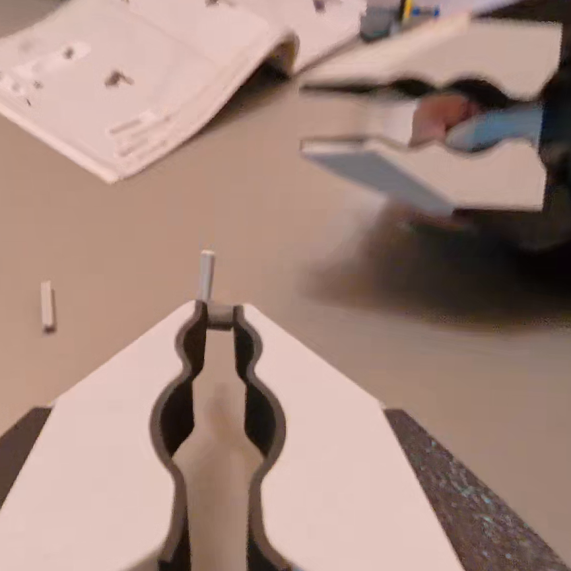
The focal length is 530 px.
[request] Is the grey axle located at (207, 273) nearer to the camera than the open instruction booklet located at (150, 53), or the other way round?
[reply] It's the grey axle.
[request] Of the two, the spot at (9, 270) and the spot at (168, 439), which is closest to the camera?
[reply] The spot at (168, 439), I think.
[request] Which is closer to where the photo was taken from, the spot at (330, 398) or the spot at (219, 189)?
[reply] The spot at (330, 398), it seems.
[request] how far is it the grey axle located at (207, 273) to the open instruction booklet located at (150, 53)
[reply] The distance is about 9.2 inches.
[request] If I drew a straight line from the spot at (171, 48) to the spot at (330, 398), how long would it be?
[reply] It comes to 12.2 inches.
